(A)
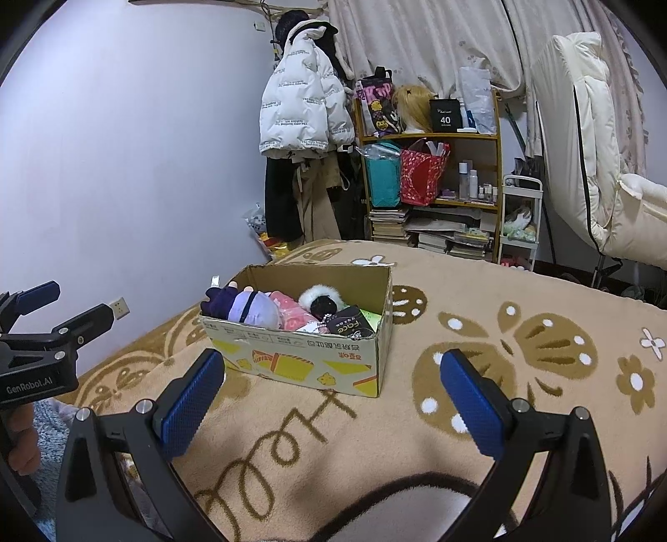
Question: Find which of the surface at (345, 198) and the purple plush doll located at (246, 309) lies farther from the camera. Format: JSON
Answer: {"answer": "surface at (345, 198)"}

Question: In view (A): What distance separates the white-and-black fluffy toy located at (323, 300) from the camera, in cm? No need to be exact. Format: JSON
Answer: {"answer_cm": 35}

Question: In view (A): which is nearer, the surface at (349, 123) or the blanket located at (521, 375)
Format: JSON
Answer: {"answer": "blanket located at (521, 375)"}

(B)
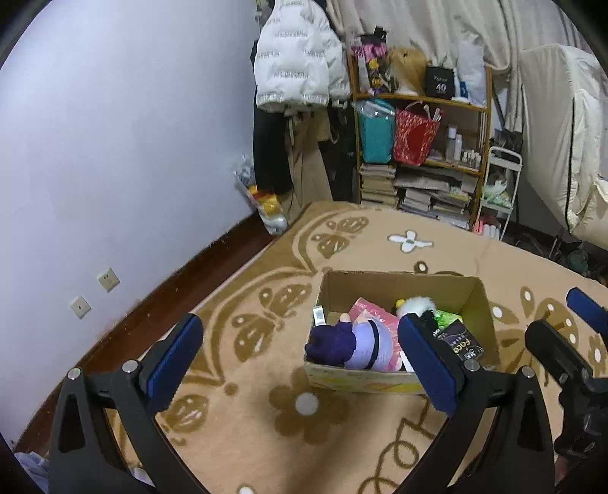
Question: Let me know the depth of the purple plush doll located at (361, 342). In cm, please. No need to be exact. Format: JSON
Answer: {"answer_cm": 23}

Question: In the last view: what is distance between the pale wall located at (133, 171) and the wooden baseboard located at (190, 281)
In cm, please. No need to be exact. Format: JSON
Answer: {"answer_cm": 66}

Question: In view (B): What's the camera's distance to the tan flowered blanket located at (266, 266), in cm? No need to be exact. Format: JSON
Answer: {"answer_cm": 54}

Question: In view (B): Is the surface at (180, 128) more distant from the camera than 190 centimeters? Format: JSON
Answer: {"answer": false}

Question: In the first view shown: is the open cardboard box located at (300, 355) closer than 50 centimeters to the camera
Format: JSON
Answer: {"answer": true}

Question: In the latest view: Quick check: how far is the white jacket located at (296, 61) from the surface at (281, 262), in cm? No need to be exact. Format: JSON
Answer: {"answer_cm": 77}

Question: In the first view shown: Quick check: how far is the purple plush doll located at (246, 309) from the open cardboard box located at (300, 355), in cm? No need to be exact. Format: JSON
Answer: {"answer_cm": 9}

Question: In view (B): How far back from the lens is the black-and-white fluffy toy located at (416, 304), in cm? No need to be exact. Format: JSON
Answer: {"answer_cm": 28}

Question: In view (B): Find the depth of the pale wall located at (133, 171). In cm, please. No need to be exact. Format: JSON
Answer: {"answer_cm": 78}

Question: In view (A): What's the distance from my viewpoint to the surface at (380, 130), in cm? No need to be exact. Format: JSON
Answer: {"answer_cm": 109}

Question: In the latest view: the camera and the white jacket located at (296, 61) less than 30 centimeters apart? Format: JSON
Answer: {"answer": false}

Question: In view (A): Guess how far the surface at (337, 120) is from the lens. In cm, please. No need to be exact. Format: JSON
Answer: {"answer_cm": 102}

